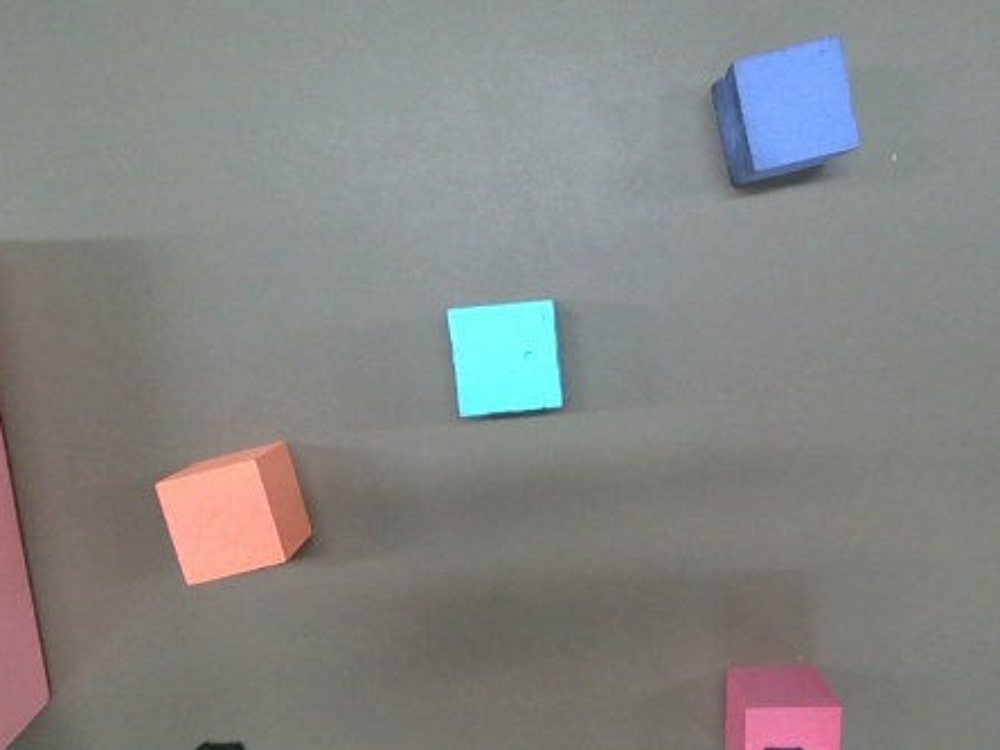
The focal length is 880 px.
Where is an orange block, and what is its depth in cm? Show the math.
Location: (233, 507)
Endpoints: (169, 533), (301, 495)
Span in pixels = √((301 - 169)² + (533 - 495)²) = 137 px
True span ≈ 7.8 cm
Depth = focal length · true span / span in pixels = 880 · 7.8 / 137 = 50.1 cm
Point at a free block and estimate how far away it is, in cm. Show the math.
Location: (784, 102)
Endpoints: (720, 127), (849, 95)
Span in pixels = √((849 - 720)² + (127 - 95)²) = 133 px
True span ≈ 7.3 cm
Depth = focal length · true span / span in pixels = 880 · 7.3 / 133 = 48.3 cm
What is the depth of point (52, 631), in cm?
56.5
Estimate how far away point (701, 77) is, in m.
0.515
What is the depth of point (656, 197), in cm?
52.6
